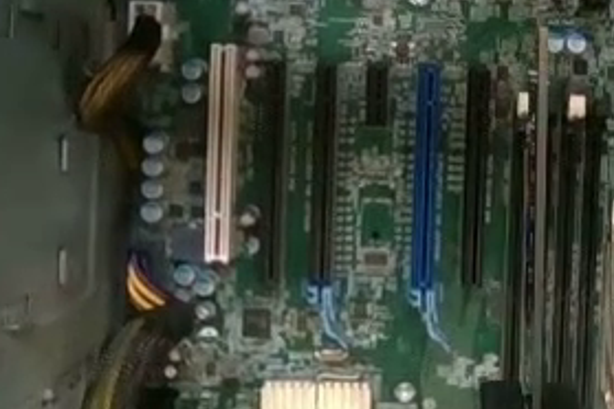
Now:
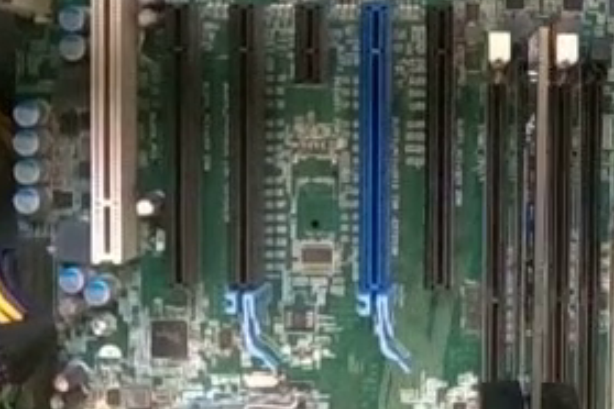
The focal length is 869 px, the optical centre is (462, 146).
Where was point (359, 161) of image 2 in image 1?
[413, 186]
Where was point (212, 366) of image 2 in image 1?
[290, 344]
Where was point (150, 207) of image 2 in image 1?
[252, 219]
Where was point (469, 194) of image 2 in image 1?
[496, 214]
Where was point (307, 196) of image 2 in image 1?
[369, 213]
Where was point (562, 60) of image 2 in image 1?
[572, 114]
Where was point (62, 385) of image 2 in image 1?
[175, 357]
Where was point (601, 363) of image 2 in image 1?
[594, 348]
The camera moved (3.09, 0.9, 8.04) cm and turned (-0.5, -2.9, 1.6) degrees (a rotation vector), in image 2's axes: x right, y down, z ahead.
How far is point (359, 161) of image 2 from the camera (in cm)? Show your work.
In image 1: (413, 186)
Lens distortion: small
Corrected for the turn = (413, 186) rotated by (0.5, 2.9, -1.6) degrees = (458, 179)
Disparity in x = 458 − 359 = 99 px
Pixels from centre = 458 − 462 = -4 px
Depth = (focal length × move right − pixels from centre × move ahead) ÷ disparity = (869 × 3.09 − (-4) × 8.04) ÷ 99 = (2685.21 − (-32.16)) ÷ 99 = 2717.37 ÷ 99 = 27.4 cm
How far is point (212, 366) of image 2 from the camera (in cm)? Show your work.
In image 1: (290, 344)
Lens distortion: small
Corrected for the turn = (290, 344) rotated by (0.5, 2.9, -1.6) degrees = (341, 338)
Disparity in x = 341 − 212 = 129 px
Pixels from centre = 341 − 462 = -121 px
Depth = (focal length × move right − pixels from centre × move ahead) ÷ disparity = (869 × 3.09 − (-121) × 8.04) ÷ 129 = (2685.21 − (-972.84)) ÷ 129 = 3658.05 ÷ 129 = 28.4 cm
